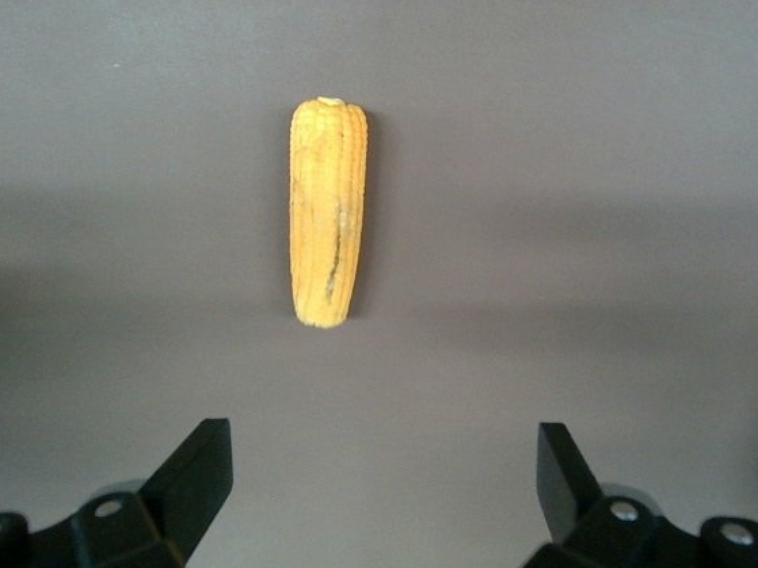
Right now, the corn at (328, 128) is 21.0 cm from the gripper tips.
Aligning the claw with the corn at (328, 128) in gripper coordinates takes 4.6 cm left and 11.2 cm up.
